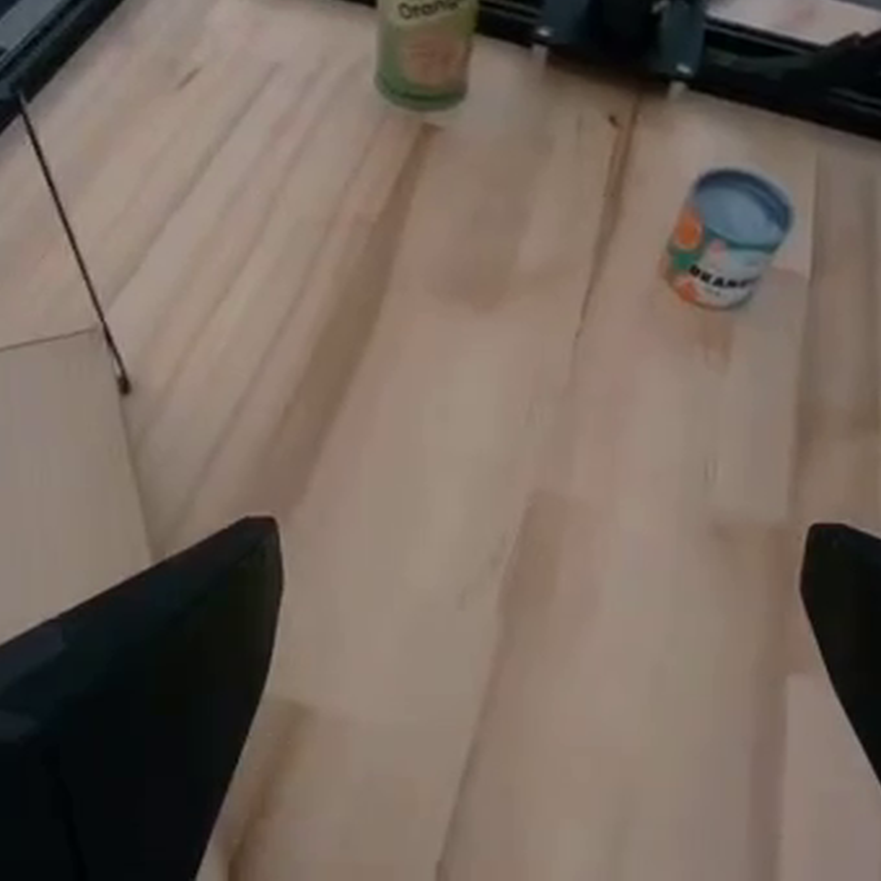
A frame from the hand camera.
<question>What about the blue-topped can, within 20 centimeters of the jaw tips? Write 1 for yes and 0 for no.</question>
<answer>0</answer>
